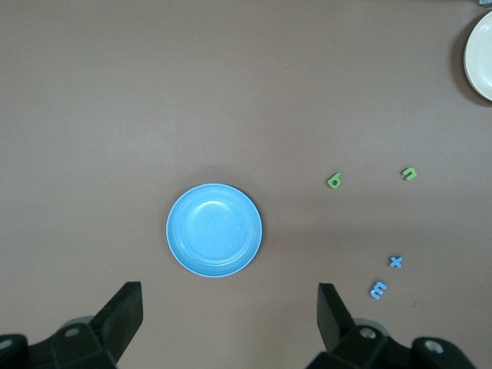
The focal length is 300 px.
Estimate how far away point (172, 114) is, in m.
0.625
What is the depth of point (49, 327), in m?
0.655
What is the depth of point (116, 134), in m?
0.626
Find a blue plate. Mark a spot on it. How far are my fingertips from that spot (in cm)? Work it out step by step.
Where the fingertips would meet: pixel (229, 300), depth ≈ 16.4 cm
Blue plate: pixel (214, 221), depth ≈ 63.9 cm
Forward = object depth - fingertip depth = 63.9 - 16.4 = 47.5 cm
Right of the fingertips ≈ -6.3 cm
Down from the fingertips ≈ 0.9 cm
Total distance = √(forward² + right² + down²) = √(47.5² + (-6.3)² + 0.9²) = 47.9 cm
